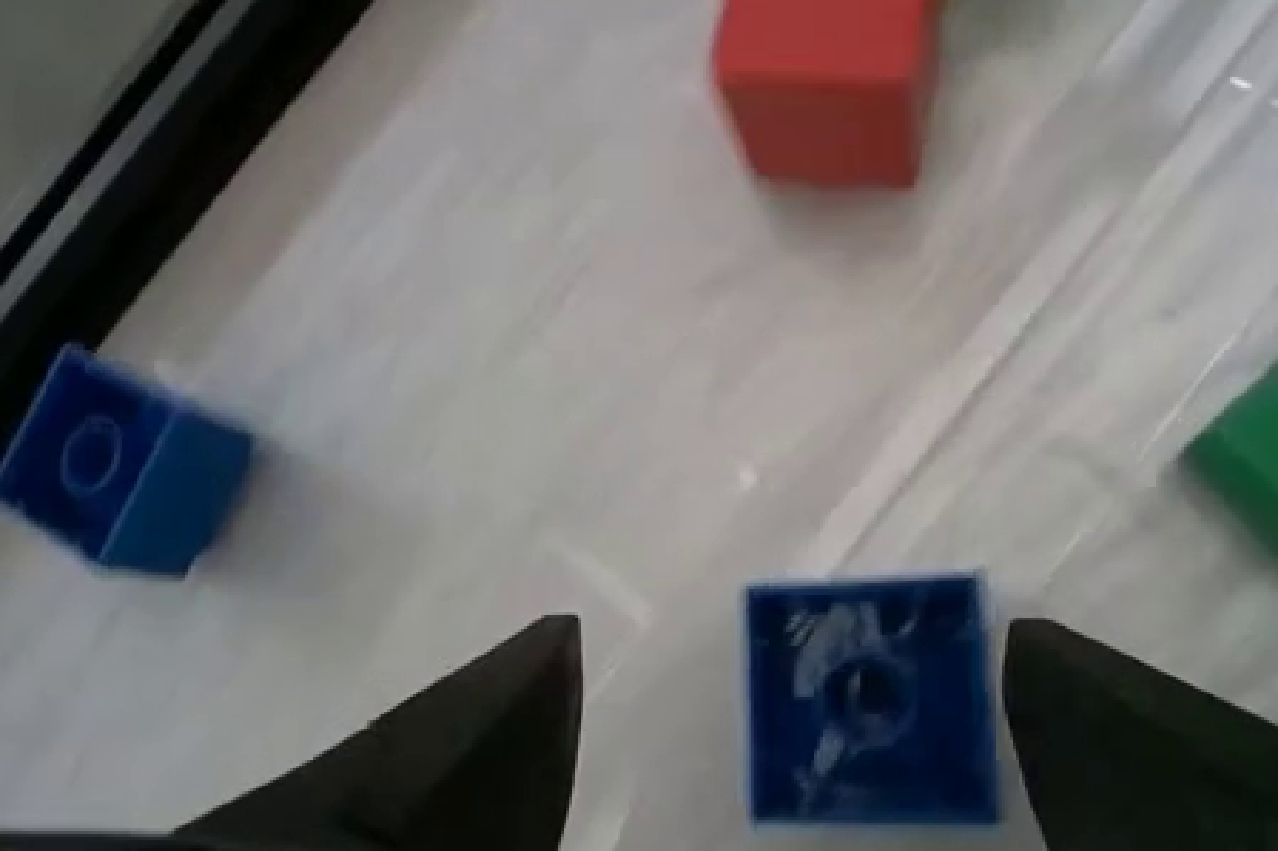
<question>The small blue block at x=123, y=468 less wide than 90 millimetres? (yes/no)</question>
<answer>yes</answer>
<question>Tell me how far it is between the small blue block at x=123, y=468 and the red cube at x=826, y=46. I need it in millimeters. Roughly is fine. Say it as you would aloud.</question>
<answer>one hundred forty-three millimetres</answer>
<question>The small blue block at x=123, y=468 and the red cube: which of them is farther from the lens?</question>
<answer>the small blue block</answer>
